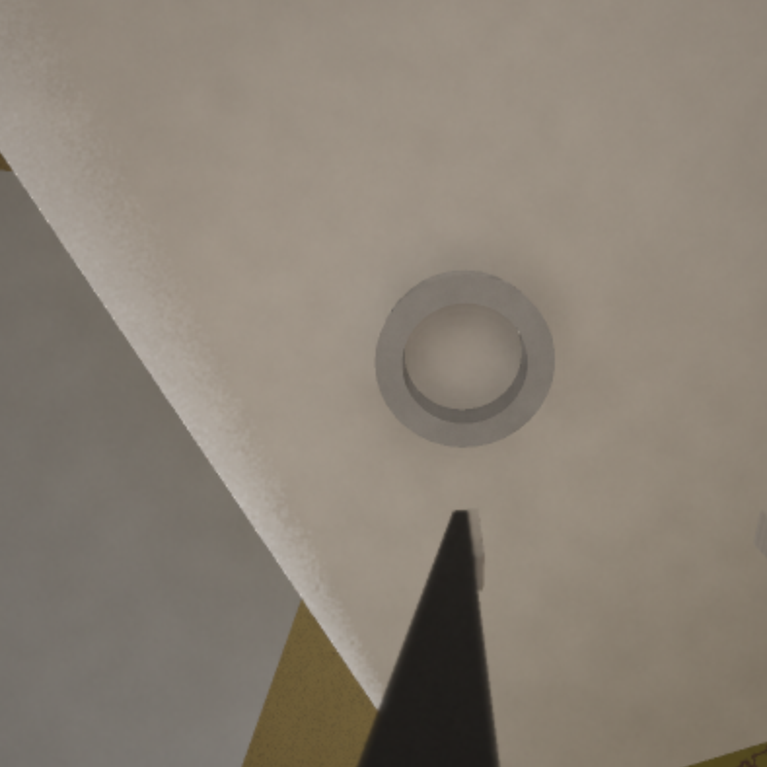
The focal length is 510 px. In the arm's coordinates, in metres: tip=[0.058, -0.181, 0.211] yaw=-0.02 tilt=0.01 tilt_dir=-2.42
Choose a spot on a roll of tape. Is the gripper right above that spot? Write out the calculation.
Roll of tape: at (491, 413)
Spot straight below the gripper: (500, 321)
Gap right in the image ~ -0.005 m
Gap up in the image ~ -0.055 m
Image right, in the arm's axes = (cos(yaw), sin(yaw)) = (cos(-0.02), sin(-0.02)) = (1.000, -0.020)
Image up, in the arm's axes = (-sin(yaw), cos(yaw)) = (0.020, 1.000)
Move = gap right * image right + gap up * image up = -0.005 * (1.000, -0.020) + (-0.055) * (0.020, 1.000) = (-0.006, -0.055) m
New position = tip + move = (0.058, -0.181) + (-0.006, -0.055) = (0.052, -0.236) m
Distance to move = sqrt((-0.006)**2 + (-0.055)**2) = 0.055 m
Lined up (within 0.02 m)? 0.055 >= 0.02, so no
